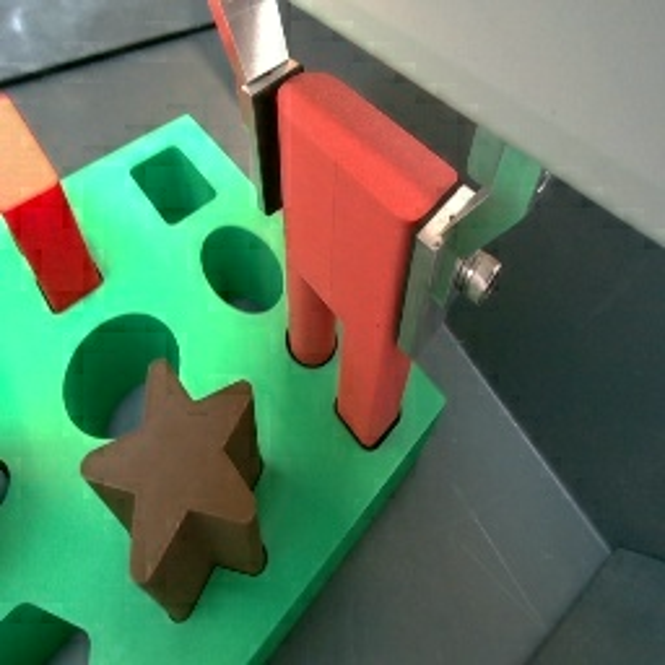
Find the real distance, not the image one, between the spot at pixel (149,63) and the spot at pixel (292,453). In inches, please. Digits only. 14.3
For this image, determine the depth of the spot at pixel (341,609). In inches, please. Digits only. 7.8
Let me know the depth of the spot at pixel (154,292). In inches, please. Digits only. 8.4
What distance is the spot at pixel (149,63) from the camera at (inches)? Digits only. 15.8
What is the depth value of the spot at pixel (149,351) (inches)? Digits only. 8.9
